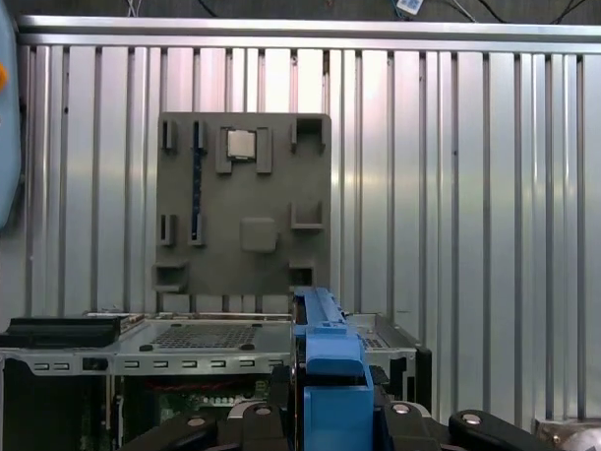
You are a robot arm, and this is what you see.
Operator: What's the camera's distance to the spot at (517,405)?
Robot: Close to 47.3 centimeters.
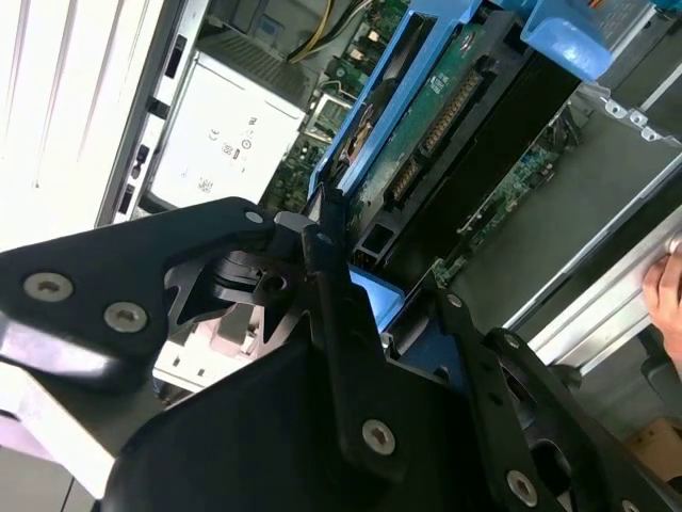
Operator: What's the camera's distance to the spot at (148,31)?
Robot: Close to 25.1 centimeters.
